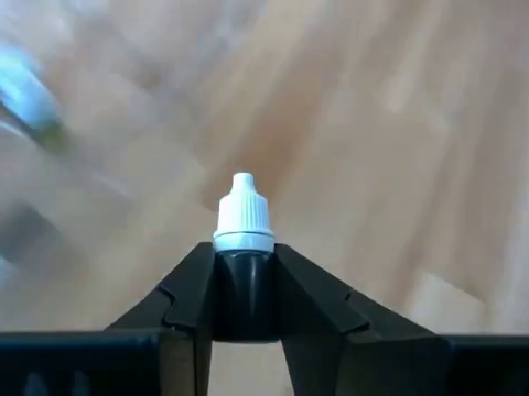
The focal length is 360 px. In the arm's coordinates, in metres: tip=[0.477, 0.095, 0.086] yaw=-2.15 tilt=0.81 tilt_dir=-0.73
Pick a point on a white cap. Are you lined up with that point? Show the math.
White cap: at (245, 209)
Where the gripper would land, going straight down: (250, 263)
Error right in the picture ≈ -0.004 m
Error up in the picture ≈ 0.012 m
Picture right, in the arm's axes = (cos(yaw), sin(yaw)) = (cos(-2.15), sin(-2.15)) = (-0.547, -0.837)
Picture up, in the arm's axes = (-sin(yaw), cos(yaw)) = (0.837, -0.547)
Move = error right × picture right + error up × picture up = -0.004 × (-0.547, -0.837) + 0.012 × (0.837, -0.547) = (0.012, -0.003) m
Goal = tip + move = (0.477, 0.095) + (0.012, -0.003) = (0.489, 0.092) m
Distance to move = √(0.012² + (-0.003)²) = 0.012 m
Lined up (within 0.02 m)? 0.012 < 0.02, so yes
